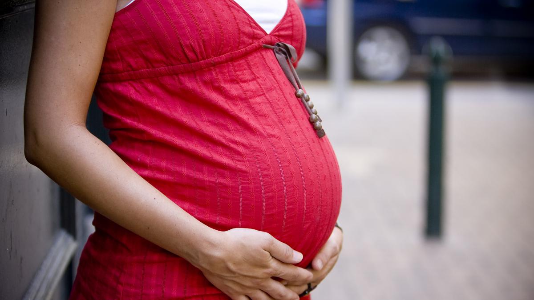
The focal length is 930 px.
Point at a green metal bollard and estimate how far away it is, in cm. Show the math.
Location: (436, 134)
Edges: (433, 237), (439, 37)
Size in the image = √((439 − 433)² + (237 − 37)²) = 200 px
Real size ≈ 98.0 cm
Depth = focal length × real size / size in the image = 930 × 98.0 / 200 = 455.7 cm
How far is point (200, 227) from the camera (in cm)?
158.1
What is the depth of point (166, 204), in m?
1.57
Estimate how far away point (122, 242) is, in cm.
164.6
